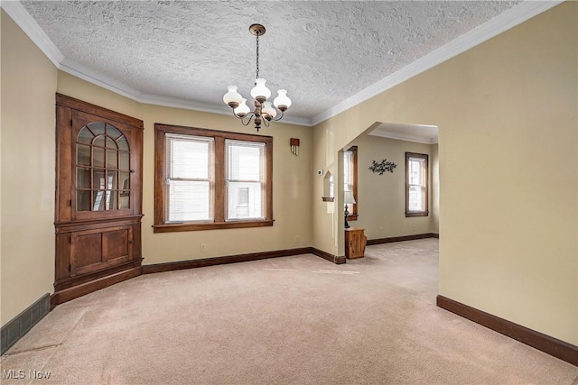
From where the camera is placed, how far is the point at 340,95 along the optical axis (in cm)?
424

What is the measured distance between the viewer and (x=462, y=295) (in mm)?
2773

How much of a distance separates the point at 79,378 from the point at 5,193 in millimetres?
1600

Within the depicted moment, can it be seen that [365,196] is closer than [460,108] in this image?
No

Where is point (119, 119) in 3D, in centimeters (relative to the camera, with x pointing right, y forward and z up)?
(-240, 381, 104)

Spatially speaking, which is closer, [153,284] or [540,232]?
[540,232]

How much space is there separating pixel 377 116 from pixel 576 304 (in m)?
2.80

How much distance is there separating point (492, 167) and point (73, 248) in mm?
4670

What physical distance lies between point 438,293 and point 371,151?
421 centimetres

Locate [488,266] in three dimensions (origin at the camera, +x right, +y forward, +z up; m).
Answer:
(1.90, 2.56, -0.71)

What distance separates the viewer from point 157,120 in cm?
436

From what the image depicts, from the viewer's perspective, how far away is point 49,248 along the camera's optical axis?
9.66 feet

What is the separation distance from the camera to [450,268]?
2916 mm

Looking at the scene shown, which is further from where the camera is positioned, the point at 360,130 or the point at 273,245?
the point at 273,245

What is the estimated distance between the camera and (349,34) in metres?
2.63

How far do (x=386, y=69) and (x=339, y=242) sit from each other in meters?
2.89

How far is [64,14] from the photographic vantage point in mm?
2357

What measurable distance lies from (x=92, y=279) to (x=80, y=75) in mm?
2571

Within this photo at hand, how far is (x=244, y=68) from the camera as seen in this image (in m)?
3.34

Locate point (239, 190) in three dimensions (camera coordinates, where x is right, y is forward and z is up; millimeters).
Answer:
(-922, 5039, 34)

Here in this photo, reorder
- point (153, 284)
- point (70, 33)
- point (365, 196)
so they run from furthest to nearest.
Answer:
point (365, 196) → point (153, 284) → point (70, 33)

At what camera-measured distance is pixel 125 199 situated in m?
3.98

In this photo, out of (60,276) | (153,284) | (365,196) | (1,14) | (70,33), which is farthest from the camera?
(365,196)
